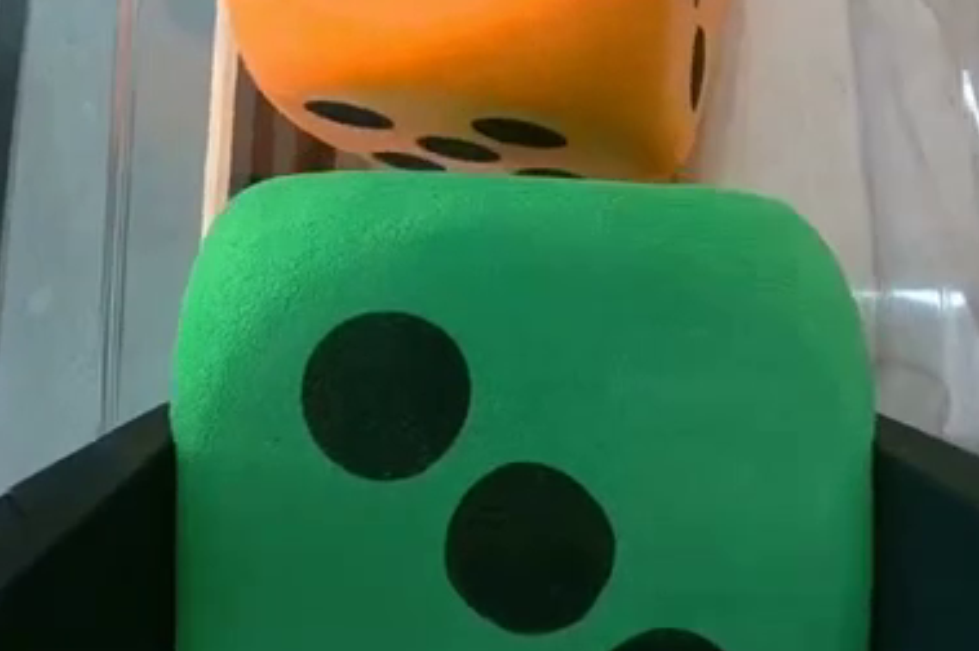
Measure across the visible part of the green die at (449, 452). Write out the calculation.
True size ~ 7.2 cm
Opposite edges: (179, 452), (871, 452)
Size in the image = 871 - 179 = 692 px
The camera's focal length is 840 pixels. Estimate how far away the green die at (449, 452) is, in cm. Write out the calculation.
Distance from the camera = focal length * true size / size in the image = 840 * 7.2 / 692 = 8.7 cm
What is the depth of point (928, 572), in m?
0.079
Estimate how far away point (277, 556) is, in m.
0.085
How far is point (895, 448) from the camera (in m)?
0.086
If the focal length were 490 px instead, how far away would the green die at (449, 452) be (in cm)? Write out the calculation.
Distance from the camera = focal length * true size / size in the image = 490 * 7.2 / 692 = 5.1 cm
